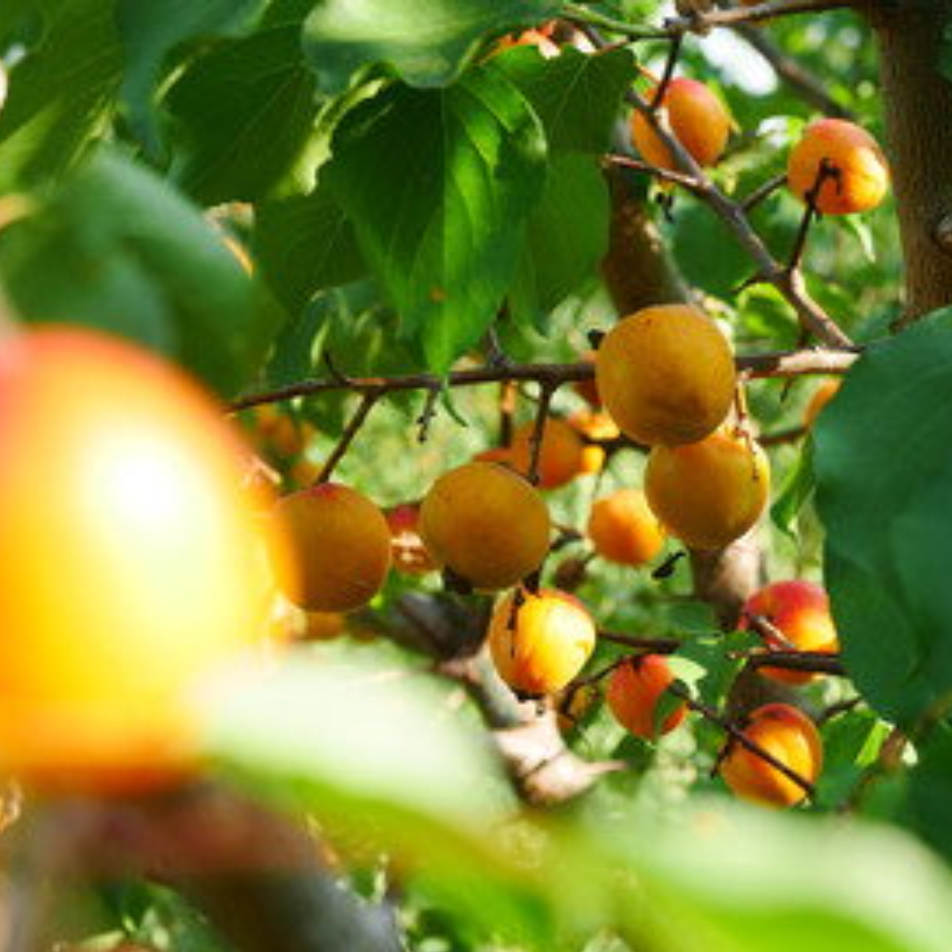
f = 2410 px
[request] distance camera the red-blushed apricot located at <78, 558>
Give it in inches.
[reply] 9.6 inches
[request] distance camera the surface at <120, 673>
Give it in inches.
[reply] 9.6 inches
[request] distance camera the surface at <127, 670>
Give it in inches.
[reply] 9.6 inches
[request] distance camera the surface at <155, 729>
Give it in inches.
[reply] 9.7 inches
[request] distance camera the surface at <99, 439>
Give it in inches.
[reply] 9.8 inches
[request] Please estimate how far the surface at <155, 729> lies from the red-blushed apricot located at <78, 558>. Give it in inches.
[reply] 0.8 inches
